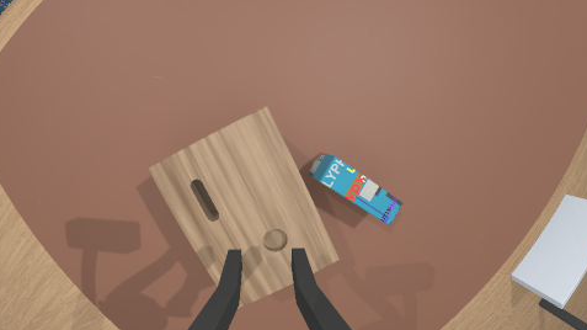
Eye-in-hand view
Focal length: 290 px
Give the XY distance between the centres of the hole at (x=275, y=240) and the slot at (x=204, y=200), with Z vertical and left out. About 0.051 m.
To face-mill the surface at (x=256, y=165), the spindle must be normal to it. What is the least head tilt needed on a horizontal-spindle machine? About 90°.
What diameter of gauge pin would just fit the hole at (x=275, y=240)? About 0.016 m.
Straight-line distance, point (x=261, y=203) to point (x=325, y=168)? About 0.069 m.
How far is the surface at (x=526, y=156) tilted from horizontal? About 0°.
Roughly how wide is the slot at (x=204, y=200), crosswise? About 0.008 m.
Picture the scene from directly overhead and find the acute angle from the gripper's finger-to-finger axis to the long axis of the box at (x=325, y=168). About 33°.
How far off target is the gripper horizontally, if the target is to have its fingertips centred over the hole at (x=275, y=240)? About 0.011 m.
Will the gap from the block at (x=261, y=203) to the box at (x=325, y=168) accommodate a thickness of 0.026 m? Nope.
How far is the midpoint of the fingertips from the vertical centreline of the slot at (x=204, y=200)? About 0.040 m.
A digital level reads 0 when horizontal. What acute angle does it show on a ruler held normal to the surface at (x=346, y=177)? About 90°.
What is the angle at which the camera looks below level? About 78°.
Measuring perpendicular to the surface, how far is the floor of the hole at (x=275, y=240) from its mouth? About 0.006 m.
